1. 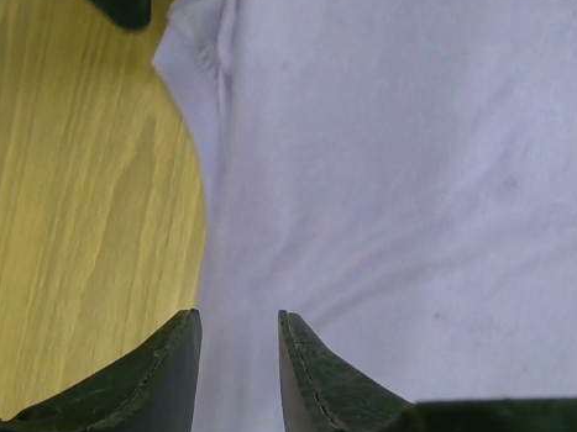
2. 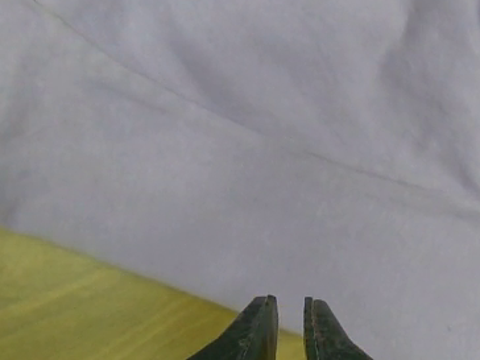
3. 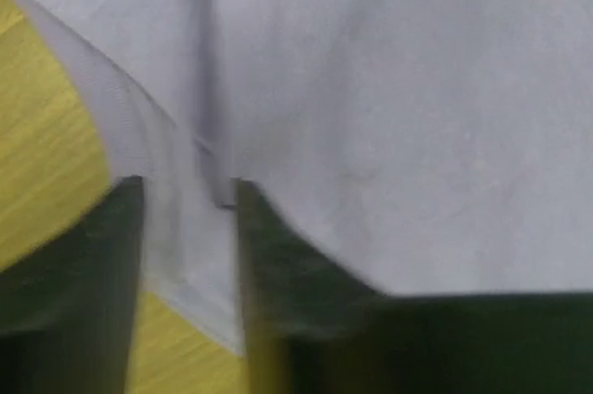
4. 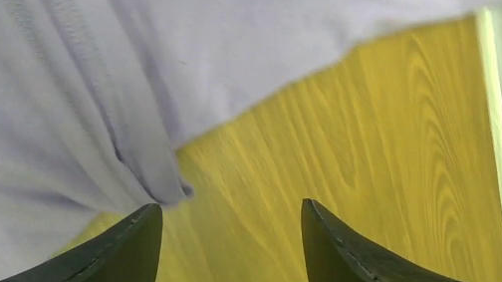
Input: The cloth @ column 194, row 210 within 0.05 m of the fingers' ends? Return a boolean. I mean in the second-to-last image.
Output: False
